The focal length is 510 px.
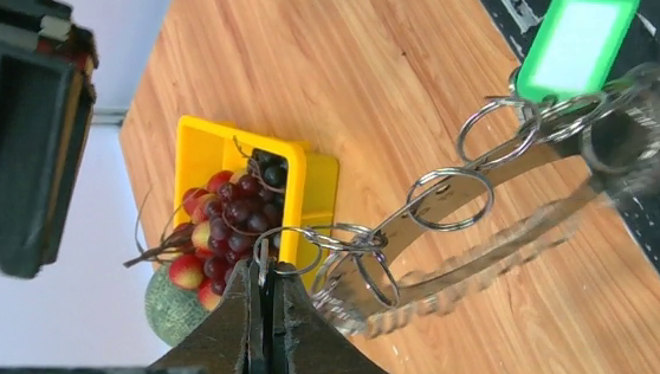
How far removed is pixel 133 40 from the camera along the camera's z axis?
86.5 cm

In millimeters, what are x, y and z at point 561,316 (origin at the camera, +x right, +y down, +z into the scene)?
(142, 81, 329)

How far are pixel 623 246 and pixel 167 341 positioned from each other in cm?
45.1

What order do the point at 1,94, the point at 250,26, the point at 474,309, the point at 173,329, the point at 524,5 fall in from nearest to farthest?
the point at 1,94
the point at 524,5
the point at 474,309
the point at 173,329
the point at 250,26

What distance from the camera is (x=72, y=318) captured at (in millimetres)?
774

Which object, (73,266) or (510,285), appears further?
(73,266)

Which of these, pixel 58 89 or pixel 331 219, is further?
pixel 331 219

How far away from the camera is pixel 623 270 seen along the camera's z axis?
0.30 m

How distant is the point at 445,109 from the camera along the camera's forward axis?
0.39 meters

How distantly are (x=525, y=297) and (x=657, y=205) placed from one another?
97 mm

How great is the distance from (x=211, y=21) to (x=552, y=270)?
1.677 feet

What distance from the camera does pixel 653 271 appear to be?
0.29 meters

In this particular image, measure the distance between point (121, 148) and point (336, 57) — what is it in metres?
0.64

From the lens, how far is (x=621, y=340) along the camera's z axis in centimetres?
30.4

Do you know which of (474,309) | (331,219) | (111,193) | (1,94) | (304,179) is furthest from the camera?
(111,193)

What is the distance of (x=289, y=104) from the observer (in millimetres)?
537

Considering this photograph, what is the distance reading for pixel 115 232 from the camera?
0.89 meters

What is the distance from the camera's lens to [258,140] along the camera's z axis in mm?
471

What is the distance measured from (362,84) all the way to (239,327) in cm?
37.9

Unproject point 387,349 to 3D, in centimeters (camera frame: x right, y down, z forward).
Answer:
(4.8, 14.1, 44.3)

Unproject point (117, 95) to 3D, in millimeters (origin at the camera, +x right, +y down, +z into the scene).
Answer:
(-413, -178, 962)

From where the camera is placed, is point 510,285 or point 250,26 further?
point 250,26

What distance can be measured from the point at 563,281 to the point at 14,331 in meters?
0.76
